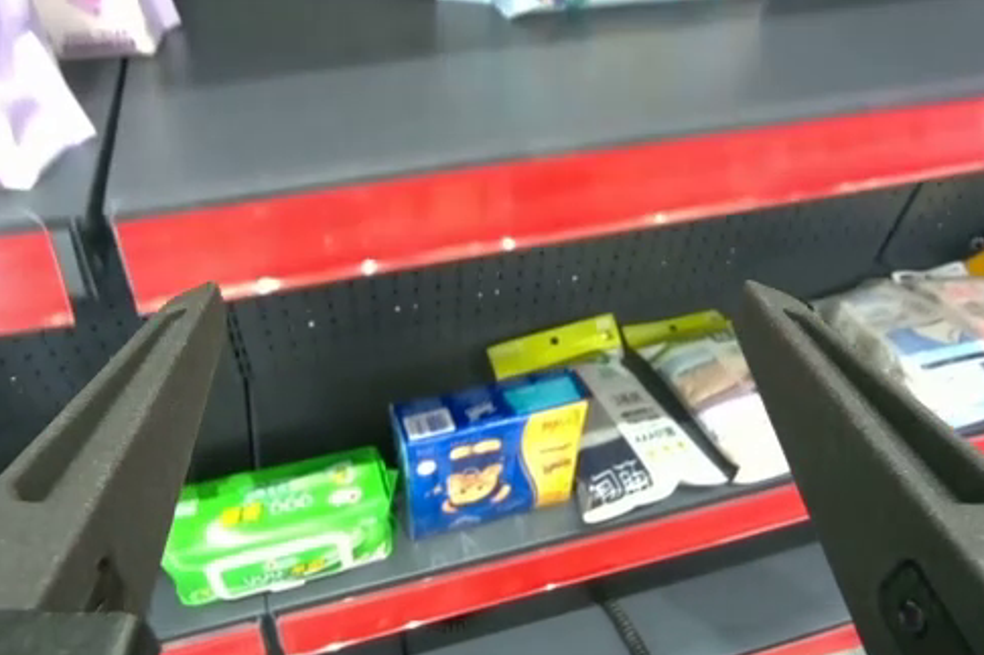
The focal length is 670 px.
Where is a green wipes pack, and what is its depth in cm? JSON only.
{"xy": [278, 526], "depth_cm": 52.7}
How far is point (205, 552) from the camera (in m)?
0.52
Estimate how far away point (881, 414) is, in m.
0.09
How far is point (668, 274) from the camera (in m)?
0.80
